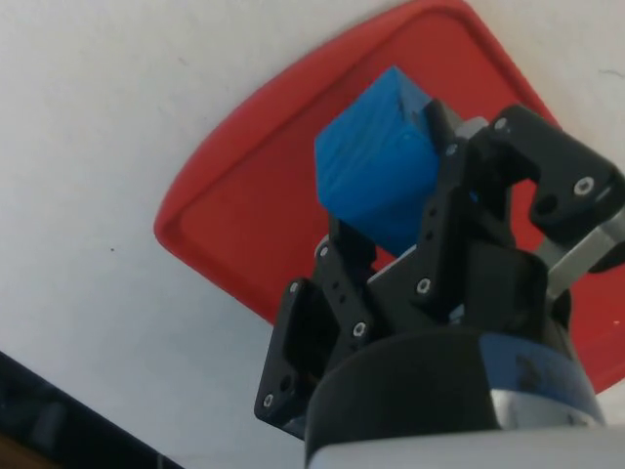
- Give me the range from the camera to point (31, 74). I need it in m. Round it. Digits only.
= 0.36
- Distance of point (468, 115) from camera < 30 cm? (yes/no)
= no
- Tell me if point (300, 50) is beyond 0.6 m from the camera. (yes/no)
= no
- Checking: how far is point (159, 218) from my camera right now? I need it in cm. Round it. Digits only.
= 40
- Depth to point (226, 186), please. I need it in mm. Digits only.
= 402
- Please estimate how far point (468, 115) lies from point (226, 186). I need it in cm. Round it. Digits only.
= 16
